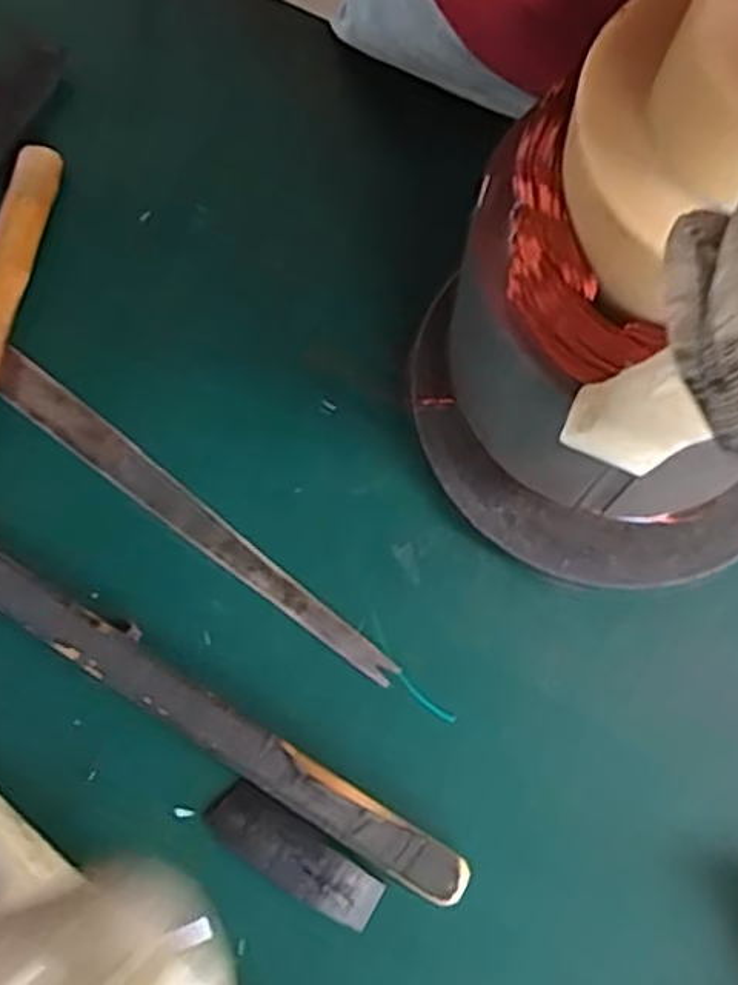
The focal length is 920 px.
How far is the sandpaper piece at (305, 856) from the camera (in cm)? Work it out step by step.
Edges: (214, 801), (375, 910)
Physical span ≈ 8.5 cm
Span in pixels = √((375 - 214)² + (910 - 801)²) = 194 px
Depth = focal length × physical span / span in pixels = 920 × 8.5 / 194 = 40.3 cm
